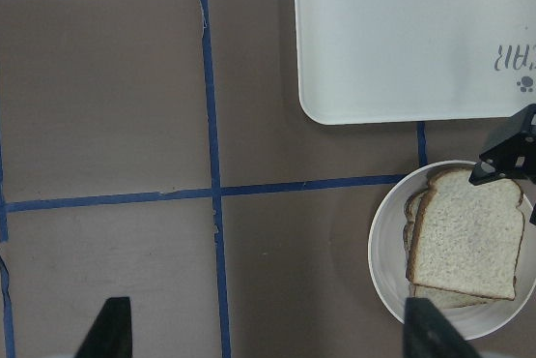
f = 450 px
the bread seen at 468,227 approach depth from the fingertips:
323 millimetres
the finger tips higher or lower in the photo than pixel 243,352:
higher
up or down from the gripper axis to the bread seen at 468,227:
down
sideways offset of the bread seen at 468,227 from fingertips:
right 245 millimetres
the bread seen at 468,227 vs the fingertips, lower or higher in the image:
higher
